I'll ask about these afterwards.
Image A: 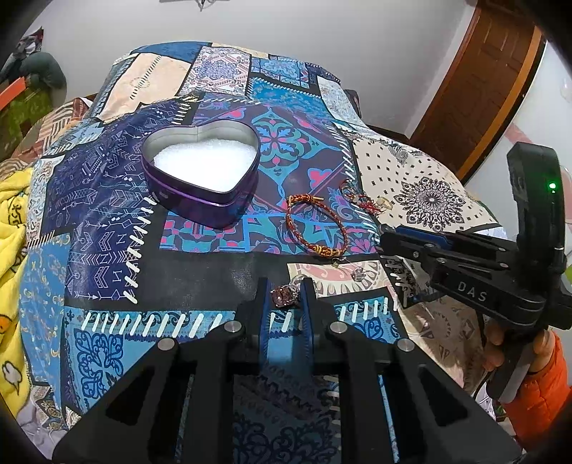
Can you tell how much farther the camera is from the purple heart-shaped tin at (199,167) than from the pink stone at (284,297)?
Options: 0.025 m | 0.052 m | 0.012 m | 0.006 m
0.025 m

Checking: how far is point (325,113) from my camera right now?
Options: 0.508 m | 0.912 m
0.508 m

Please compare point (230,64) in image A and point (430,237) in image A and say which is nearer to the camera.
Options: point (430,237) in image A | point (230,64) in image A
point (430,237) in image A

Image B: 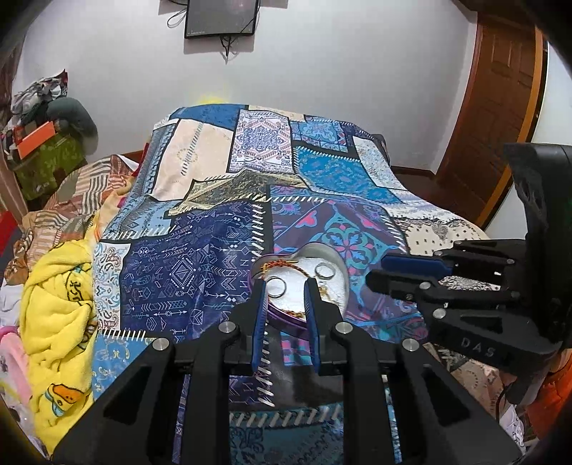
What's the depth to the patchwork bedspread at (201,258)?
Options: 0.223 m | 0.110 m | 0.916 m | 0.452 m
0.223 m

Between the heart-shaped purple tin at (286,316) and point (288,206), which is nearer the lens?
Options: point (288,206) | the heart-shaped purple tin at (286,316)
the heart-shaped purple tin at (286,316)

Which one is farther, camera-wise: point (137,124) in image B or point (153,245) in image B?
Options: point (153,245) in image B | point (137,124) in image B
point (137,124) in image B

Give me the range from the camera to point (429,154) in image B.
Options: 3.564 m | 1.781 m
1.781 m

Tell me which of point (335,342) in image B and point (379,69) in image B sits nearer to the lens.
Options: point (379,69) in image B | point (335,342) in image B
point (335,342) in image B

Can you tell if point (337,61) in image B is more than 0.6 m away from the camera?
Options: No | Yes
Yes

